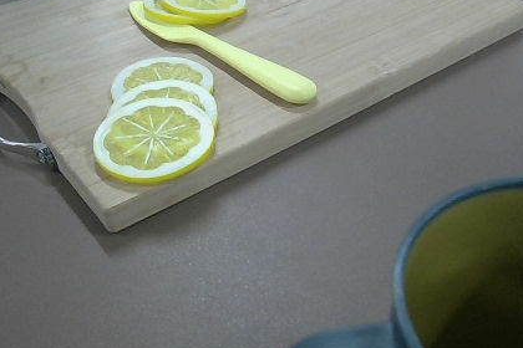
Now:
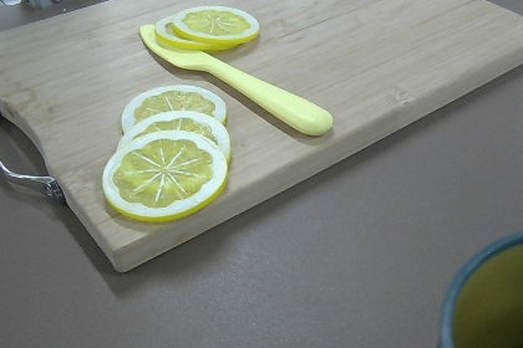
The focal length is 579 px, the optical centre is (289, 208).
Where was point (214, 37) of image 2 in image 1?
[202, 12]
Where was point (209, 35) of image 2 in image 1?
[197, 9]
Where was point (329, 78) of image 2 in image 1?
[314, 51]
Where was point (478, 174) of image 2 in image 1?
[457, 141]
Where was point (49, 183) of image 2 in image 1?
[41, 149]
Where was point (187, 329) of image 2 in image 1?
[176, 284]
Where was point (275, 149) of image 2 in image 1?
[261, 117]
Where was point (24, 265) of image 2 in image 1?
[17, 226]
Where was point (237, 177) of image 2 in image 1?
[224, 142]
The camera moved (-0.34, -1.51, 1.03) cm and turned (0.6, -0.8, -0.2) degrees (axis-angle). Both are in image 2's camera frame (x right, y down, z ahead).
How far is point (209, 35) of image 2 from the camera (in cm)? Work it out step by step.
Same point in image 1: (197, 9)
Lens distortion: small
With the camera's turn undone = (197, 9) rotated by (-0.6, 0.8, 0.2) degrees = (206, 16)
Parallax in y = 16 - 35 = -19 px
Pixels from centre = 16 - 208 = -192 px
Depth = (focal length * move down - pixels from centre * move ahead) / parallax = (579 * (-1.51) - (-192) * 1.03) / (-19) = (-874.29 - (-197.76)) / (-19) = -676.53 / (-19) = 35.6 cm
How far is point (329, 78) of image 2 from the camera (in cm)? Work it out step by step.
Same point in image 1: (314, 51)
Lens distortion: small
With the camera's turn undone = (314, 51) rotated by (-0.6, 0.8, 0.2) degrees = (323, 57)
Parallax in y = 57 - 78 = -21 px
Pixels from centre = 57 - 208 = -151 px
Depth = (focal length * move down - pixels from centre * move ahead) / parallax = (579 * (-1.51) - (-151) * 1.03) / (-21) = (-874.29 - (-155.53)) / (-21) = -718.76 / (-21) = 34.2 cm
